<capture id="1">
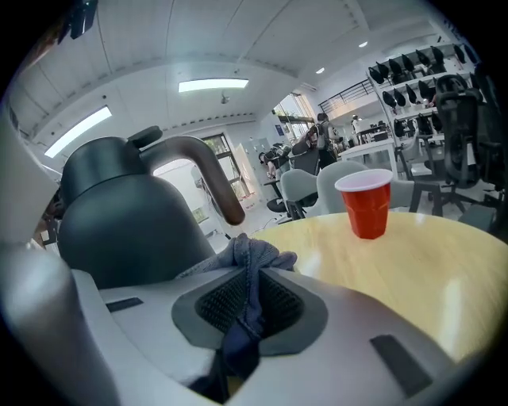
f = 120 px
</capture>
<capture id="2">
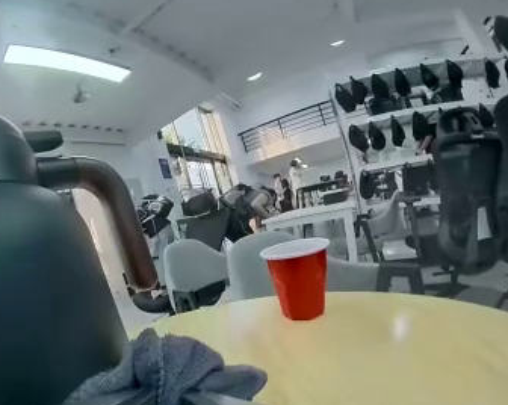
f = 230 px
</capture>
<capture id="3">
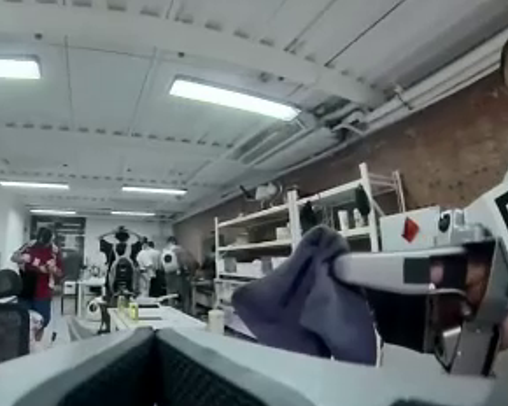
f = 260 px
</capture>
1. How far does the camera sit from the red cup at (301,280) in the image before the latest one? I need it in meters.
0.23 m.
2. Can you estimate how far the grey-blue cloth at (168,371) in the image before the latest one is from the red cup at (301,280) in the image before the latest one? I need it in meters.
0.17 m.
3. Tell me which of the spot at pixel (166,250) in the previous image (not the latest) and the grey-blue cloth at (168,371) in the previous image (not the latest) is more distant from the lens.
The spot at pixel (166,250) in the previous image (not the latest).
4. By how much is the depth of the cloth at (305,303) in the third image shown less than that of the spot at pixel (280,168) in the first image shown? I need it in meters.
2.41 m.
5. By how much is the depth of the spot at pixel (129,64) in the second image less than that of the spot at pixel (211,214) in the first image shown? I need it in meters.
0.82 m.
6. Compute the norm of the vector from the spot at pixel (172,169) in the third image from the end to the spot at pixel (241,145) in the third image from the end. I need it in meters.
2.03 m.
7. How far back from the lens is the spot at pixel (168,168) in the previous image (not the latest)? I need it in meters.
5.05 m.
